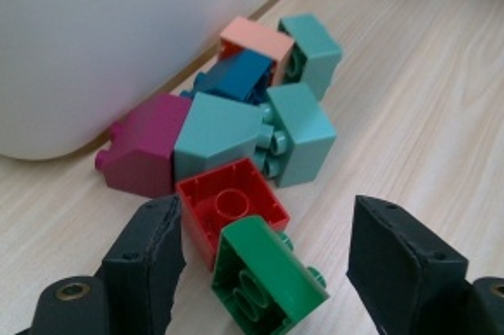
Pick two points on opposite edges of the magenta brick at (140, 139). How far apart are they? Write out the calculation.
Actual span: about 4.0 cm
Opposite edges: (130, 193), (149, 98)
Span in pixels = sqrt((149 - 130)^2 + (193 - 98)^2) = 97 px
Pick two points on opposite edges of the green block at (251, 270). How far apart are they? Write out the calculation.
Actual span: about 3.2 cm
Opposite edges: (221, 235), (297, 322)
Span in pixels = sqrt((297 - 221)^2 + (322 - 235)^2) = 116 px
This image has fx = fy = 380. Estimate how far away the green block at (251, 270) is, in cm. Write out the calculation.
Depth = focal length * actual span / span in pixels = 380 * 3.2 / 116 = 10.5 cm
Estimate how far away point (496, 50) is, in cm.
24.9
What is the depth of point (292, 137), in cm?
14.6
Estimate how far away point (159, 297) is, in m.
0.079
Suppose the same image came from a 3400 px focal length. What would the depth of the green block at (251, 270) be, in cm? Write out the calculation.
Depth = focal length * actual span / span in pixels = 3400 * 3.2 / 116 = 93.8 cm
